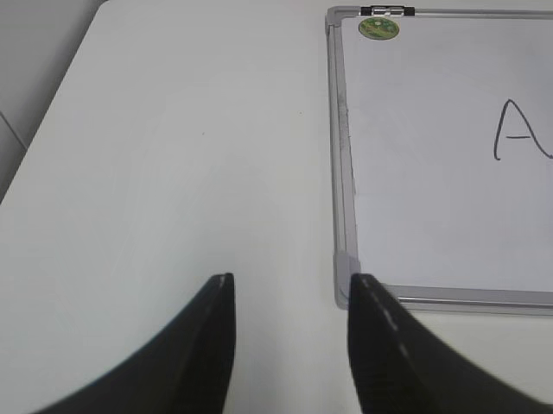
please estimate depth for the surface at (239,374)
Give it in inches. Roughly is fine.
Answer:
12 in
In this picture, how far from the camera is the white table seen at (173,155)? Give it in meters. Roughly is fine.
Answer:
0.44 m
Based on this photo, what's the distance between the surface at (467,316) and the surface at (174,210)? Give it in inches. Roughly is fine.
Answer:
10 in
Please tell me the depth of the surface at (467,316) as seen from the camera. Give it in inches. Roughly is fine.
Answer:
13 in
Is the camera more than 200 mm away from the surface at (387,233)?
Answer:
Yes
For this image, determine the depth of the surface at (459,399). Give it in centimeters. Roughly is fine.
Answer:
6 cm
